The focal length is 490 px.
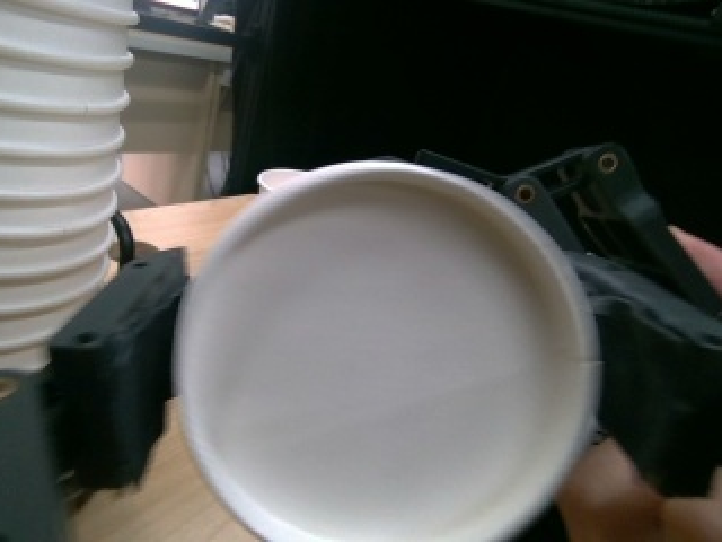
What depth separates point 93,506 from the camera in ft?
0.717

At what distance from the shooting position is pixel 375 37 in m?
1.271

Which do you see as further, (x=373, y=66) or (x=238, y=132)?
(x=238, y=132)

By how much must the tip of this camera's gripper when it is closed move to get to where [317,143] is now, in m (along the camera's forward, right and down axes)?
(1.347, -0.135, -0.389)

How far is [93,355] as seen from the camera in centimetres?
6.5

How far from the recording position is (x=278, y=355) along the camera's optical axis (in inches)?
3.37

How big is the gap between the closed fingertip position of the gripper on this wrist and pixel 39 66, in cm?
11.4

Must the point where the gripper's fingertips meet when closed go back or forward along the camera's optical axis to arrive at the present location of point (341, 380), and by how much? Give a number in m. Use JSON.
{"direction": "back", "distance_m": 0.027}

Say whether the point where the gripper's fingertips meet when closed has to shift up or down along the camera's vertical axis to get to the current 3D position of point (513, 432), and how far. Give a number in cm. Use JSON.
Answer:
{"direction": "down", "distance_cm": 2.1}

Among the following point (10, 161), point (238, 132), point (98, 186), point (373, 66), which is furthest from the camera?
point (238, 132)

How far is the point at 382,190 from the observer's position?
0.088 meters

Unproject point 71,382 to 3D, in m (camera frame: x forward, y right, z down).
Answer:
(0.066, -0.042, 0.016)

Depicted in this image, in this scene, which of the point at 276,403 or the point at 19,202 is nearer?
the point at 276,403

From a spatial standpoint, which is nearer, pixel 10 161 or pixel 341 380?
pixel 341 380

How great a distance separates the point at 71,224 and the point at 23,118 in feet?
0.124

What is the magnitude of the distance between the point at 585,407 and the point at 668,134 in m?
1.068

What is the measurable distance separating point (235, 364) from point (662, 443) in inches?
2.67

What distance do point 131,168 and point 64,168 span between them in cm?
227.9

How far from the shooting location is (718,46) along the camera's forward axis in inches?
35.04

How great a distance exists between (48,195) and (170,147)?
1.839 meters

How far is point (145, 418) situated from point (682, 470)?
0.273 ft

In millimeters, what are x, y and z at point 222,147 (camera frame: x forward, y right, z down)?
(1954, -570, -504)

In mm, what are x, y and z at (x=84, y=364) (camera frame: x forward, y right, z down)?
(65, -39, 13)

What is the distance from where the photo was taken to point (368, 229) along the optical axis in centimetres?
8.9

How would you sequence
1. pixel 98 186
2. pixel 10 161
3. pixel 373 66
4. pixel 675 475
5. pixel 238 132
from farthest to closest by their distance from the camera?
1. pixel 238 132
2. pixel 373 66
3. pixel 98 186
4. pixel 10 161
5. pixel 675 475

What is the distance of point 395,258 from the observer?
3.53 inches

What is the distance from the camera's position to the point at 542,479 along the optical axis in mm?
81
